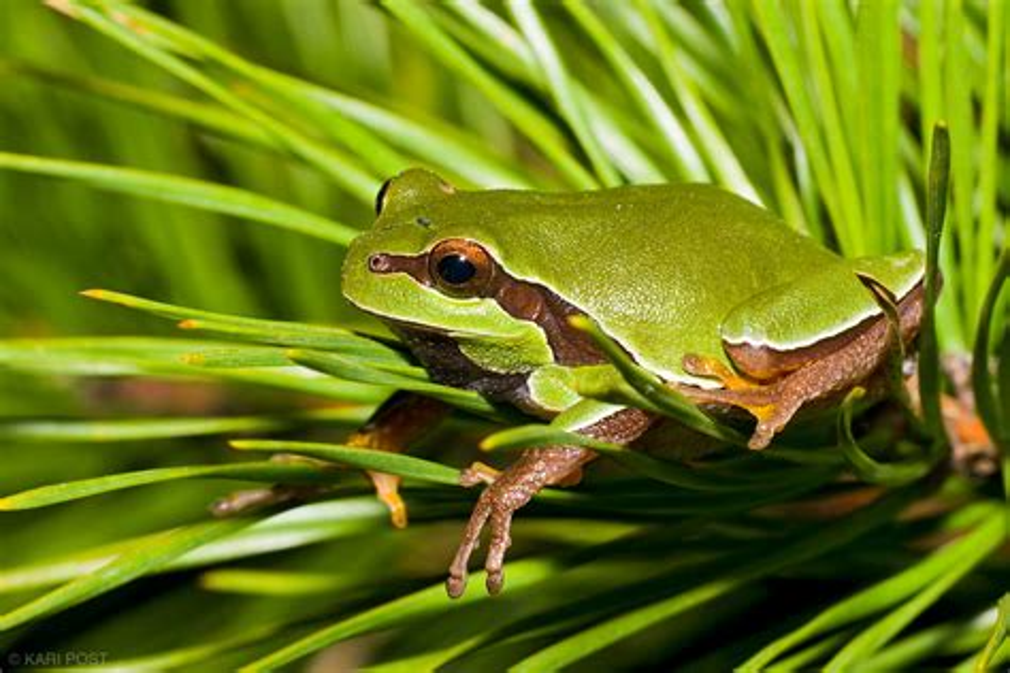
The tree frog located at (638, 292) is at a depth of 13 centimeters.
